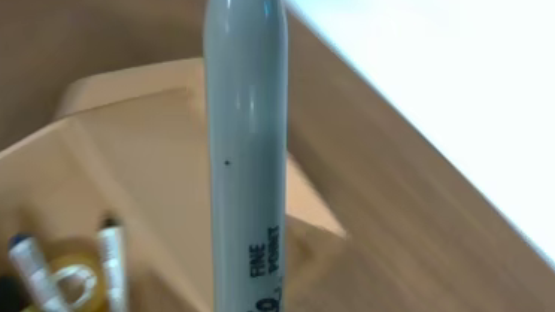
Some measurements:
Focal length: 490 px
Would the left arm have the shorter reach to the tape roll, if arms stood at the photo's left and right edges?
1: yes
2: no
1

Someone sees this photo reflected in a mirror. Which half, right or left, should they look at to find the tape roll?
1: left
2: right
2

